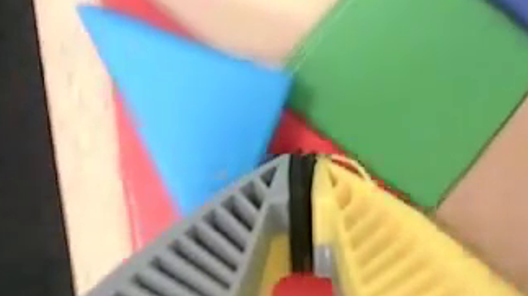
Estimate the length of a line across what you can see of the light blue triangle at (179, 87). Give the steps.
Physical size ≈ 2.1 cm
Edge pixels: (126, 114), (242, 57)
Size in pixels = √((242 − 126)² + (114 − 57)²) = 129 px
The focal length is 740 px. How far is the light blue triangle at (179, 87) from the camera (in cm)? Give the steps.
Distance from the camera = focal length × physical size ÷ size in pixels = 740 × 2.1 ÷ 129 = 12.0 cm
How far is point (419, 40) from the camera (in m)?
0.131
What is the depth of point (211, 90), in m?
0.122
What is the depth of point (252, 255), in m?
0.103
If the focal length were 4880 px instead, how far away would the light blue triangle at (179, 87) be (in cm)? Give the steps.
Distance from the camera = focal length × physical size ÷ size in pixels = 4880 × 2.1 ÷ 129 = 79.4 cm
